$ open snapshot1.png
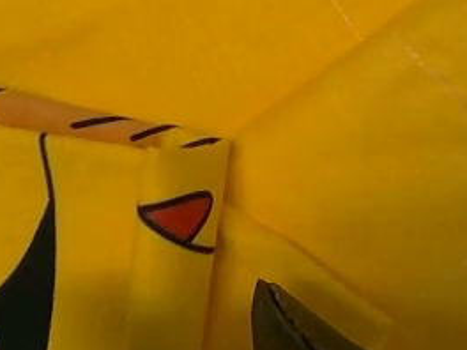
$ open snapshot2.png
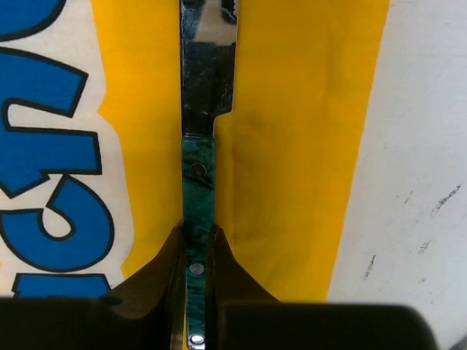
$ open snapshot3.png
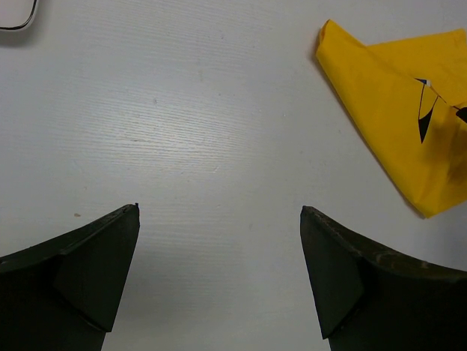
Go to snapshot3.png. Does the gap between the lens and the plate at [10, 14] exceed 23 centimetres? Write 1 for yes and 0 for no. 1
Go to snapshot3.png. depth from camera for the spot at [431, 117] 46.1 centimetres
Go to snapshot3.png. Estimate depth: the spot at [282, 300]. 38.3 centimetres
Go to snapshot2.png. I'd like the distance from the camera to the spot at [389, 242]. 15.6 centimetres
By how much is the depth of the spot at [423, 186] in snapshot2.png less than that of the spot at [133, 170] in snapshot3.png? 18.7 centimetres
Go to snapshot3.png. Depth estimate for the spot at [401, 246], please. 44.9 centimetres
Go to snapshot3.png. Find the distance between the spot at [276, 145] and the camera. 38.8 centimetres
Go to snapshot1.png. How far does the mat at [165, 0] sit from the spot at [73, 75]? 3.3 centimetres
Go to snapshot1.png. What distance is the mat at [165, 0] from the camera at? 18.9 centimetres
